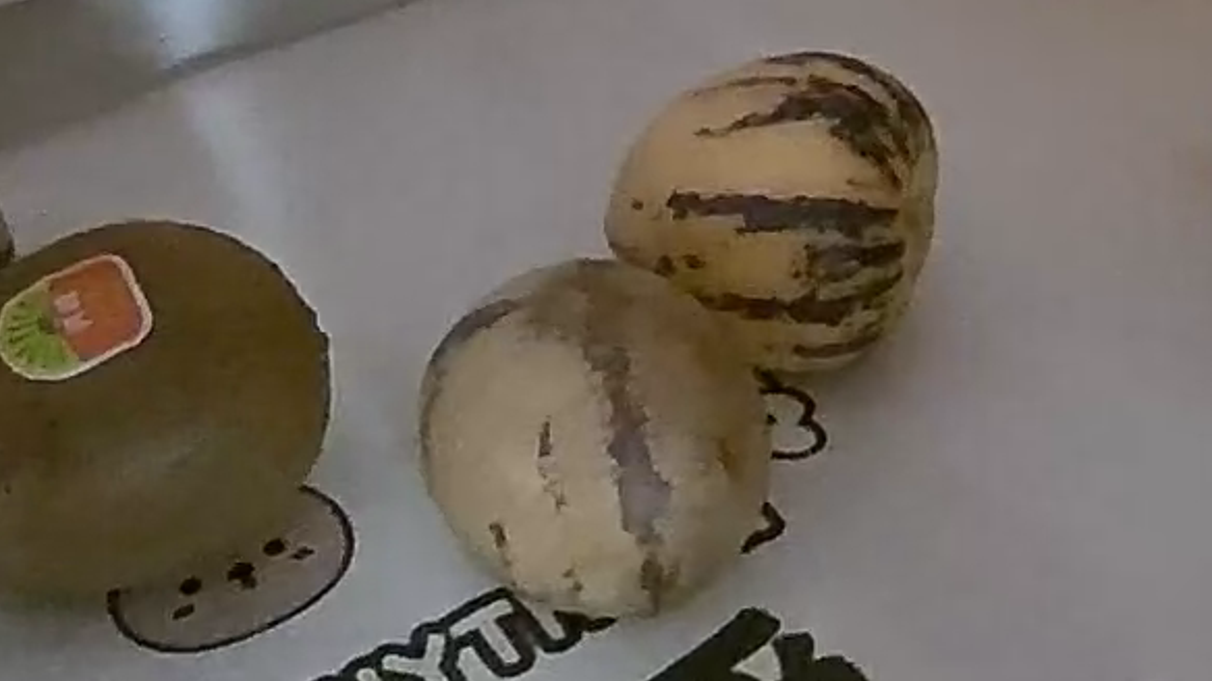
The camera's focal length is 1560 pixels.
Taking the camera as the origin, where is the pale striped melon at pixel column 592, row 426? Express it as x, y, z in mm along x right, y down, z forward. (-5, 12, 201)
